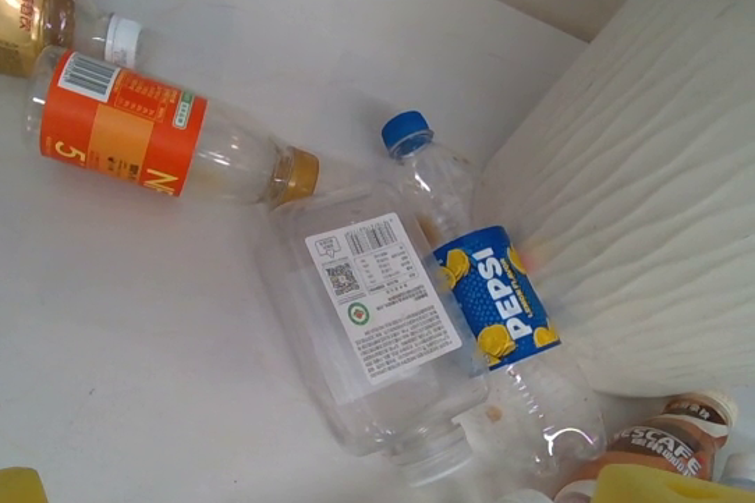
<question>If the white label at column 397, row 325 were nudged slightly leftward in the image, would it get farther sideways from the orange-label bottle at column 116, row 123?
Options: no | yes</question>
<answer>no</answer>
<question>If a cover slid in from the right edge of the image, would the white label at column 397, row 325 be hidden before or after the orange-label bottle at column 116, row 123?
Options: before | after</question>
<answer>before</answer>
